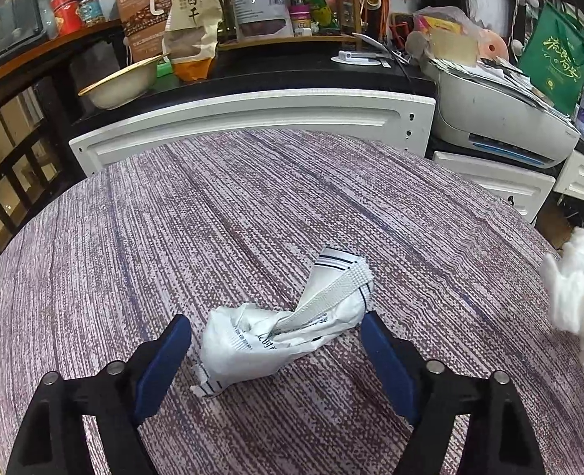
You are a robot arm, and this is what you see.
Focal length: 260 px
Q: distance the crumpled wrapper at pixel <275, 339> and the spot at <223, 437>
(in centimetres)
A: 5.9 centimeters
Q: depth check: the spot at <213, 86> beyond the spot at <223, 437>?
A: Yes
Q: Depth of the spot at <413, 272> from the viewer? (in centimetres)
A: 14.6 centimeters
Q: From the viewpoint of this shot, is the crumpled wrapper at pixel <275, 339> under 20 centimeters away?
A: Yes
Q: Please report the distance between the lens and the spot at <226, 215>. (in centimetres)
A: 18.8 centimeters
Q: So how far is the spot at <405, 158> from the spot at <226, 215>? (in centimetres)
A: 17.4 centimeters
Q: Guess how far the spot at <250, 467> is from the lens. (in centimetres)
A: 8.1 centimeters
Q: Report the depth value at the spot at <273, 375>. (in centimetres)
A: 11.3 centimeters
